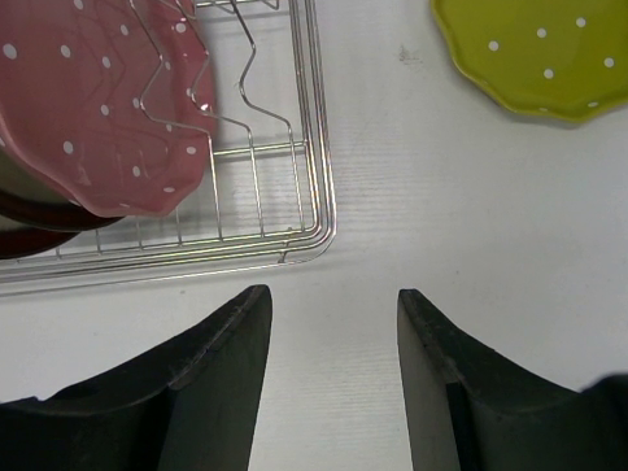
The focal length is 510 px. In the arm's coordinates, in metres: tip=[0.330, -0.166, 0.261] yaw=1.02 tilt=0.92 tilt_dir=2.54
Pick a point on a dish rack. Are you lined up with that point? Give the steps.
Dish rack: at (261, 209)
Going straight down, the gripper lands at: (326, 272)
Gap right in the picture ≈ -0.050 m
Gap up in the picture ≈ 0.048 m
Picture right, in the arm's axes = (cos(yaw), sin(yaw)) = (cos(1.02), sin(1.02)) = (0.523, 0.852)
Picture up, in the arm's axes = (-sin(yaw), cos(yaw)) = (-0.852, 0.523)
Move = gap right · picture right + gap up · picture up = -0.050 · (0.523, 0.852) + 0.048 · (-0.852, 0.523) = (-0.067, -0.017) m
Goal = tip + move = (0.330, -0.166) + (-0.067, -0.017) = (0.263, -0.183) m
Length of the move = √((-0.067)² + (-0.017)²) = 0.069 m
Lined up (within 0.02 m)? 0.069 ≥ 0.02, so no
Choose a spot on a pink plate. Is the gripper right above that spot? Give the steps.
Pink plate: at (51, 53)
Going straight down, the gripper lands at: (326, 272)
Gap right in the picture ≈ -0.140 m
Gap up in the picture ≈ 0.113 m
Picture right, in the arm's axes = (cos(yaw), sin(yaw)) = (cos(1.02), sin(1.02)) = (0.523, 0.852)
Picture up, in the arm's axes = (-sin(yaw), cos(yaw)) = (-0.852, 0.523)
Move = gap right · picture right + gap up · picture up = -0.140 · (0.523, 0.852) + 0.113 · (-0.852, 0.523) = (-0.169, -0.060) m
Goal = tip + move = (0.330, -0.166) + (-0.169, -0.060) = (0.161, -0.226) m
Length of the move = √((-0.169)² + (-0.060)²) = 0.179 m
Lined up (within 0.02 m)? 0.179 ≥ 0.02, so no
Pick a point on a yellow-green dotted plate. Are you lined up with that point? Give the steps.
Yellow-green dotted plate: at (544, 17)
Going straight down, the gripper lands at: (326, 272)
Gap right in the picture ≈ 0.165 m
Gap up in the picture ≈ 0.195 m
Picture right, in the arm's axes = (cos(yaw), sin(yaw)) = (cos(1.02), sin(1.02)) = (0.523, 0.852)
Picture up, in the arm's axes = (-sin(yaw), cos(yaw)) = (-0.852, 0.523)
Move = gap right · picture right + gap up · picture up = 0.165 · (0.523, 0.852) + 0.195 · (-0.852, 0.523) = (-0.080, 0.243) m
Goal = tip + move = (0.330, -0.166) + (-0.080, 0.243) = (0.250, 0.077) m
Length of the move = √((-0.080)² + 0.243²) = 0.256 m
Lined up (within 0.02 m)? 0.256 ≥ 0.02, so no
